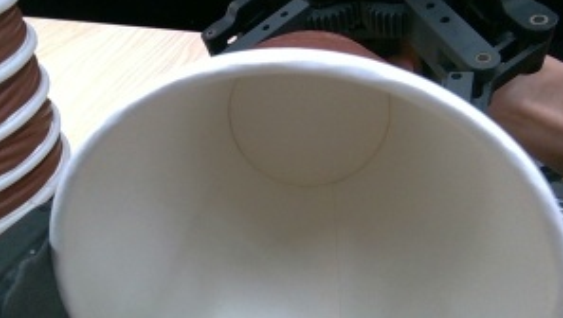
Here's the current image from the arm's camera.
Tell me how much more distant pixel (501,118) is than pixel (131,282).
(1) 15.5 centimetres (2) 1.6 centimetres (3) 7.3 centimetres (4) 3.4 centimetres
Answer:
(1)
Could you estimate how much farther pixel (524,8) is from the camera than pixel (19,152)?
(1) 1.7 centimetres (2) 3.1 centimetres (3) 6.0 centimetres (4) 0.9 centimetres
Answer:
(2)
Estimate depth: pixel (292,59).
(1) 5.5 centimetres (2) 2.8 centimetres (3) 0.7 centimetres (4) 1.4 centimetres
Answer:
(1)
